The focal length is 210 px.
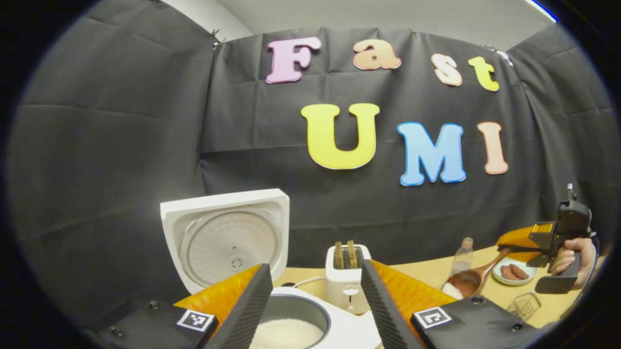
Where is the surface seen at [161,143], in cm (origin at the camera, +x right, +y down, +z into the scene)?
(-64.2, -15.0, 71.9)

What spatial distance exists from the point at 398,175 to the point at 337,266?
0.554m

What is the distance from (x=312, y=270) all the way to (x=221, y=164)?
714mm

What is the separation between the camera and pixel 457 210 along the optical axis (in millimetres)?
831

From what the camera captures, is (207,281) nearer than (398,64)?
Yes

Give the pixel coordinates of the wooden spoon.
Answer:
(467, 280)

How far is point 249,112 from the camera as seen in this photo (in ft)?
3.125

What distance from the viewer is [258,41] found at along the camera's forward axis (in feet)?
3.157

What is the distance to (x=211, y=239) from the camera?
1.091ft

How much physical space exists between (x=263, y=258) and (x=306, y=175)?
0.544 metres

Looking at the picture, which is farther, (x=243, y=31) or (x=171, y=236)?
(x=243, y=31)

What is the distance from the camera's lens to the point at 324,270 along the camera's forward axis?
0.831 meters

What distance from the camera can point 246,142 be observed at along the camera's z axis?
0.950 meters

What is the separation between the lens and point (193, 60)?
0.839 meters

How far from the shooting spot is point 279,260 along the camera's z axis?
0.459 m

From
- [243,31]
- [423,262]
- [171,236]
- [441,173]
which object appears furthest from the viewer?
[243,31]

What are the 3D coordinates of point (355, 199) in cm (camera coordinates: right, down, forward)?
(20.1, 12.9, 90.6)

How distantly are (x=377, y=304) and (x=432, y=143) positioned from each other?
3.161 feet
